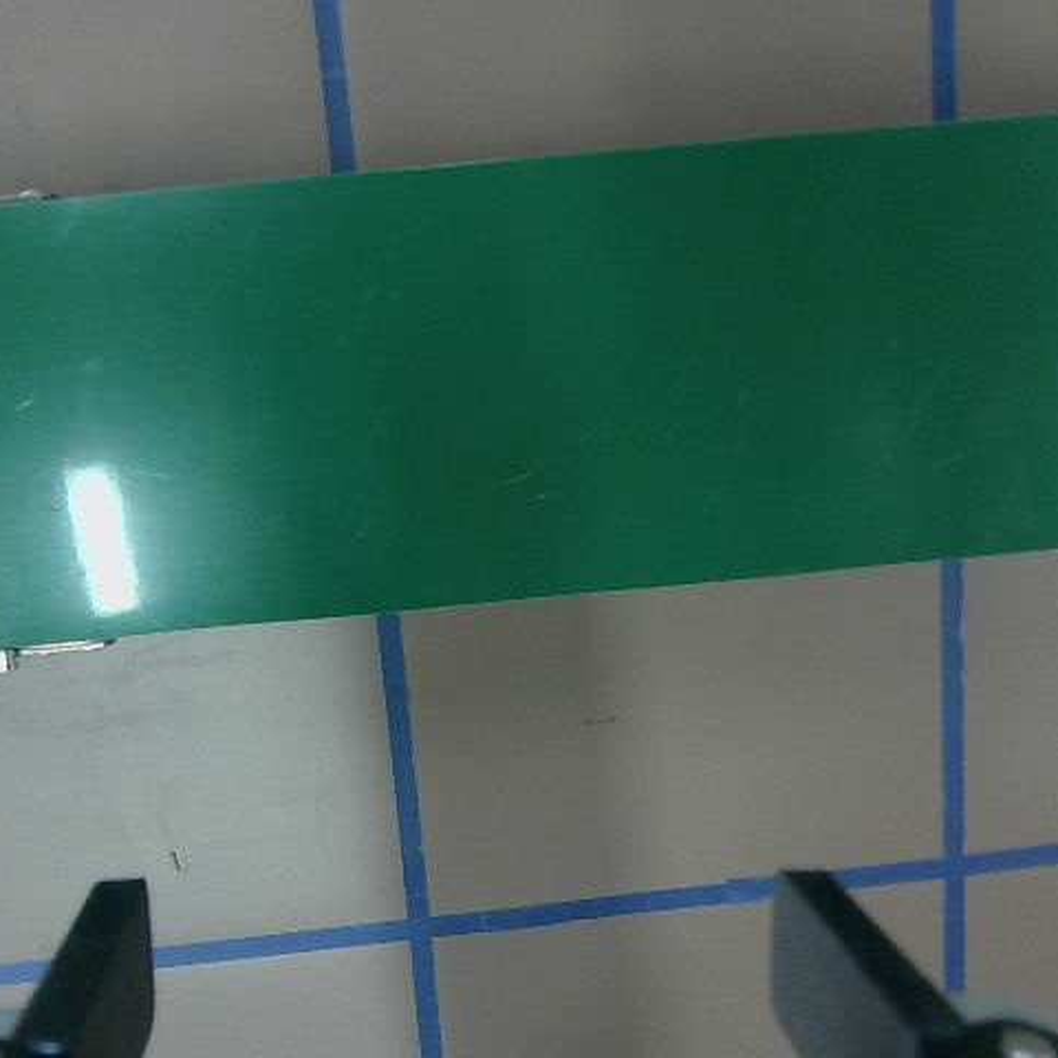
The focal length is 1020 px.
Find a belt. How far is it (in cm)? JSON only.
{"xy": [391, 395], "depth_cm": 35.1}
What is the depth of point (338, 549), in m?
0.355
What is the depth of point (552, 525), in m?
0.356
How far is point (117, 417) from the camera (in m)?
0.349
